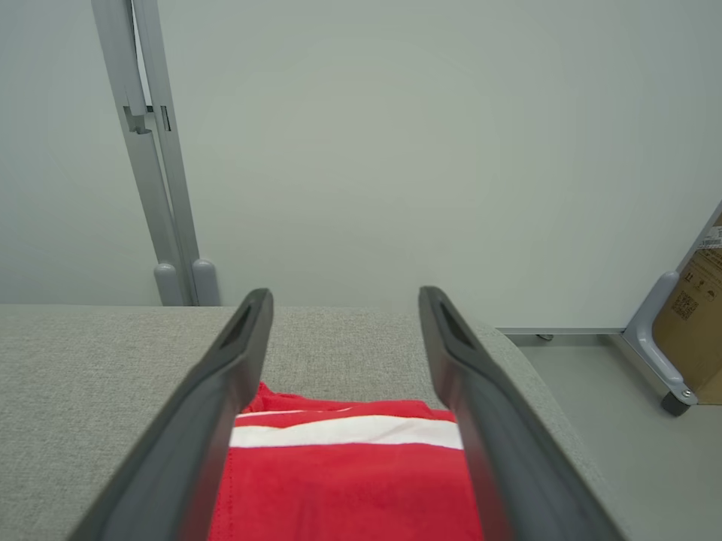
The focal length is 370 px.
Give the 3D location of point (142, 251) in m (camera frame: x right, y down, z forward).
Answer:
(-0.351, -0.031, 0.570)

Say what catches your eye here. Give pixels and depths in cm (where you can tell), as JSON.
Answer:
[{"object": "floor", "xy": [603, 376], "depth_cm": 84.4}, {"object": "red garment", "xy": [346, 480]}, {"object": "wheeled leg", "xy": [659, 367], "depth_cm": 80.3}, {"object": "grey metal post", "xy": [150, 151], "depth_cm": 49.1}]

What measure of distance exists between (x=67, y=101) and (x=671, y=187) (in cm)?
89.3

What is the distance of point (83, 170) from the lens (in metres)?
0.486

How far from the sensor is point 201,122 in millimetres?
482

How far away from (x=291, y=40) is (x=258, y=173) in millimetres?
178

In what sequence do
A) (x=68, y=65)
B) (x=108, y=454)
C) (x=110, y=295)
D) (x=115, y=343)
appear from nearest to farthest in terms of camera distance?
(x=108, y=454) → (x=115, y=343) → (x=68, y=65) → (x=110, y=295)

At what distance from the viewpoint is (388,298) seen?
2.286 feet

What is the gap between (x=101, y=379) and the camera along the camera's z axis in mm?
268

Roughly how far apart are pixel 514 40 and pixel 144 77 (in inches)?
17.94

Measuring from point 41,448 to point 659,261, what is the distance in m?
0.914

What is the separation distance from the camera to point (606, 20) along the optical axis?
0.441 m

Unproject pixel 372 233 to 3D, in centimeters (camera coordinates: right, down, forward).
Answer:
(1.9, -6.1, 60.9)

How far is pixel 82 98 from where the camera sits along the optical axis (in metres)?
0.435

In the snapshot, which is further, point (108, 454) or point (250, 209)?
point (250, 209)

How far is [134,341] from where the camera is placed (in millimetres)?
306

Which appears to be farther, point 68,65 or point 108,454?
point 68,65

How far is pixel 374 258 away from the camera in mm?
640
